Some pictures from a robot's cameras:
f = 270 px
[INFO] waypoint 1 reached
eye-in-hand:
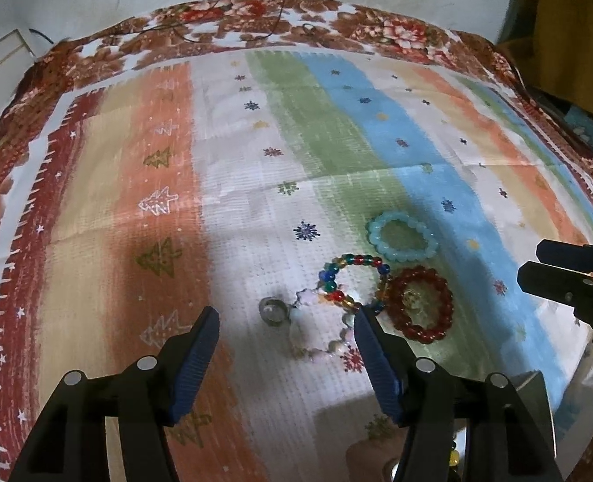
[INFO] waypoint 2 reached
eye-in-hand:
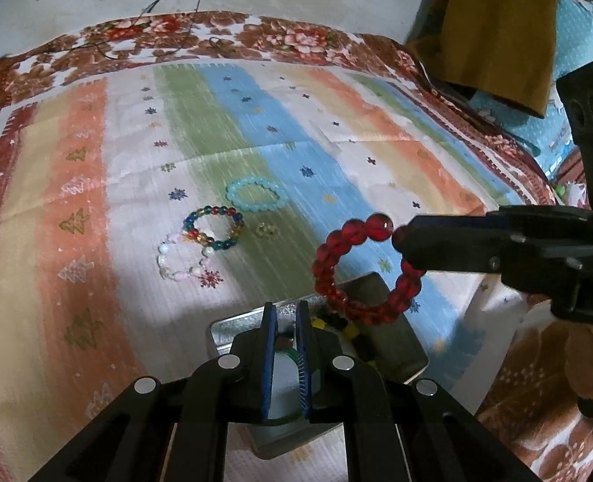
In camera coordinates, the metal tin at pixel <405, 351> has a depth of 18.9 centimeters.
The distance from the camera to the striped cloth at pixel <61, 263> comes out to 19.8 centimeters.
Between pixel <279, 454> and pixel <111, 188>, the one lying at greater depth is pixel <111, 188>.
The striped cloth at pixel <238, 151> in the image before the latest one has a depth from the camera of 29.4 centimeters.
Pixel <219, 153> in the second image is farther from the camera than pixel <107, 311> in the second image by 17.1 centimeters.
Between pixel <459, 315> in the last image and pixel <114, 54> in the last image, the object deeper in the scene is pixel <114, 54> in the last image.
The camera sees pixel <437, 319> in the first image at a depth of 21.2 centimeters.
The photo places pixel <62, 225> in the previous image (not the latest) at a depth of 21.5 centimeters.
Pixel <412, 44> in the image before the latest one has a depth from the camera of 67.6 centimeters.
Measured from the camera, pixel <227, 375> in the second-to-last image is 16.7 centimeters away.
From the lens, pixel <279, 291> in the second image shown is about 26.1 centimeters away.
